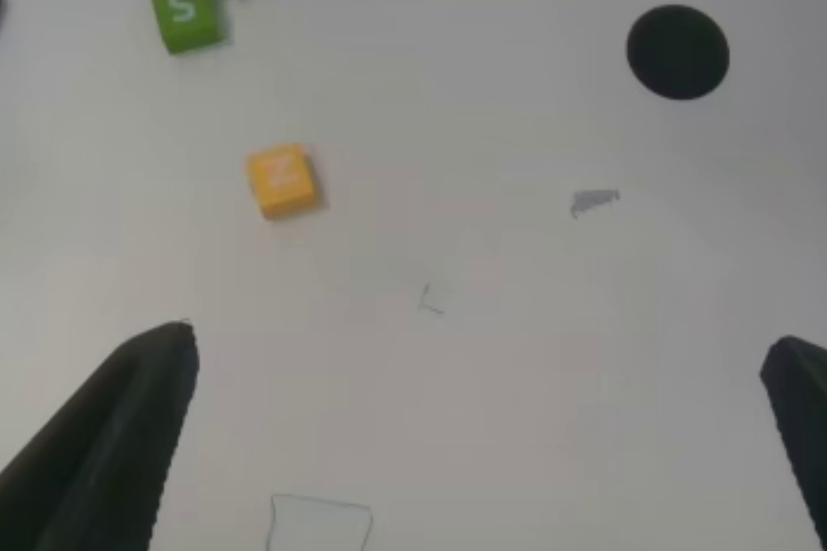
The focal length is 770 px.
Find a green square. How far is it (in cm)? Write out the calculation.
Pixel: (184, 8)
Opposite edges: (157, 22), (217, 8)
Size in the image = sqrt((217 - 157)^2 + (22 - 8)^2) = 62 px
Real size: about 3.2 cm
Distance = focal length * real size / size in the image = 770 * 3.2 / 62 = 39.7 cm
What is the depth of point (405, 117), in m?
0.420
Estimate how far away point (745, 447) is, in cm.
39.9
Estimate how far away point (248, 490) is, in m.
0.385
